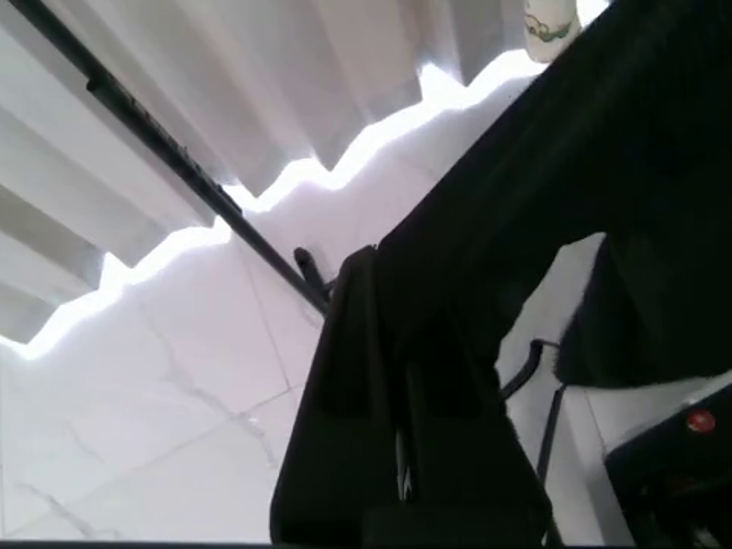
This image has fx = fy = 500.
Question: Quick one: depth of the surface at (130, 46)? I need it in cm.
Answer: Approximately 86.8 centimeters.

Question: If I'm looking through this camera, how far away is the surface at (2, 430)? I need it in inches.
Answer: Depth: 47.8 inches.

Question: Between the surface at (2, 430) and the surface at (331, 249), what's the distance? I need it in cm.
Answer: They're about 97.4 centimeters apart.

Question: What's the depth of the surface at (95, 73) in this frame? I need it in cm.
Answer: I'd estimate 47.6 centimeters.

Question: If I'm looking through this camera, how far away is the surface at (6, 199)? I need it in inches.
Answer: The depth is 38.2 inches.

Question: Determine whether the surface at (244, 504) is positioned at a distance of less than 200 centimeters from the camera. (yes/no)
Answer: yes

